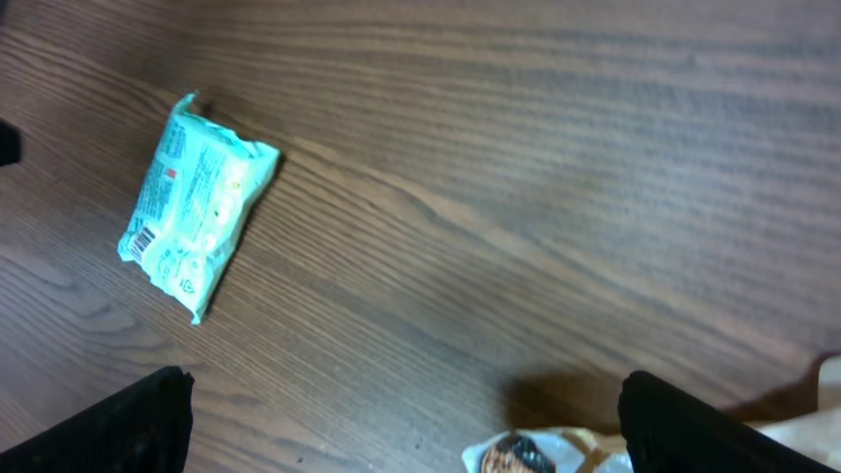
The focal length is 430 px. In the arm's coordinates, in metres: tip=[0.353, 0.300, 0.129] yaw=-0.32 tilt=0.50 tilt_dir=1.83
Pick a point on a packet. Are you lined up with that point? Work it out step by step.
Packet: at (212, 170)
Spot straight below the gripper: (492, 297)
Error right in the picture ≈ -0.159 m
Error up in the picture ≈ 0.070 m
Picture right, in the arm's axes = (cos(yaw), sin(yaw)) = (cos(-0.32), sin(-0.32)) = (0.949, -0.315)
Picture up, in the arm's axes = (-sin(yaw), cos(yaw)) = (0.315, 0.949)
Move = error right * picture right + error up * picture up = -0.159 * (0.949, -0.315) + 0.070 * (0.315, 0.949) = (-0.129, 0.117) m
Target = tip + move = (0.353, 0.300) + (-0.129, 0.117) = (0.224, 0.417) m
Length of the move = sqrt((-0.129)^2 + 0.117^2) = 0.174 m
Lined up (within 0.02 m)? 0.174 >= 0.02, so no
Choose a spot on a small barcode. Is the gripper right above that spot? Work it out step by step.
Small barcode: at (145, 237)
Spot straight below the gripper: (492, 297)
Error right in the picture ≈ -0.223 m
Error up in the picture ≈ 0.029 m
Picture right, in the arm's axes = (cos(yaw), sin(yaw)) = (cos(-0.32), sin(-0.32)) = (0.949, -0.315)
Picture up, in the arm's axes = (-sin(yaw), cos(yaw)) = (0.315, 0.949)
Move = error right * picture right + error up * picture up = -0.223 * (0.949, -0.315) + 0.029 * (0.315, 0.949) = (-0.202, 0.098) m
Target = tip + move = (0.353, 0.300) + (-0.202, 0.098) = (0.151, 0.398) m
Length of the move = sqrt((-0.202)^2 + 0.098^2) = 0.225 m
Lined up (within 0.02 m)? 0.225 >= 0.02, so no
